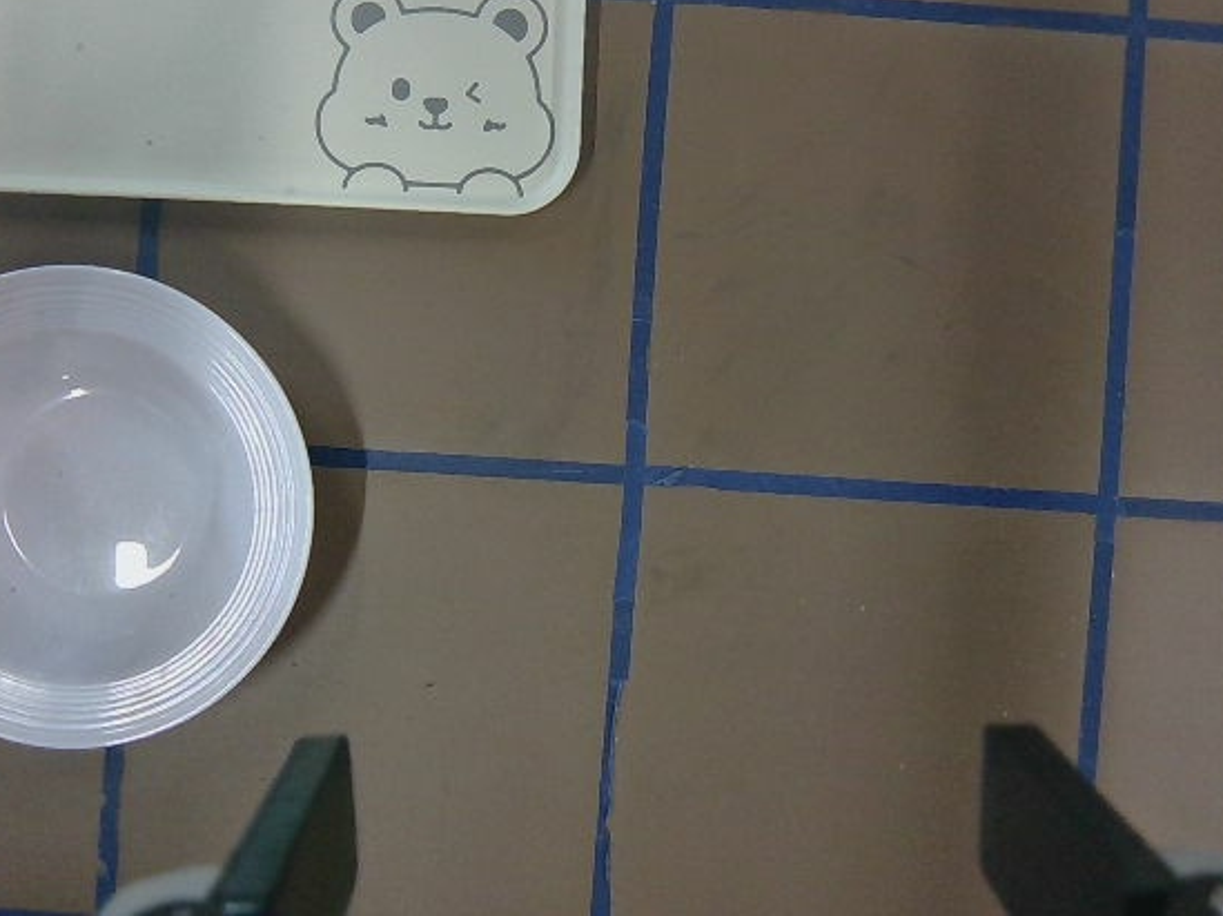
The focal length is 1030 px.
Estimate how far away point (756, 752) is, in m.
0.52
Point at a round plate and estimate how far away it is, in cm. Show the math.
Location: (85, 553)
Edge pixels: (89, 268), (89, 745)
Apparent size = 745 − 268 = 477 px
True size ≈ 22.4 cm
Distance = focal length × true size ÷ apparent size = 1030 × 22.4 ÷ 477 = 48.4 cm
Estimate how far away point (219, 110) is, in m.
0.51
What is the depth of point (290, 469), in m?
0.48
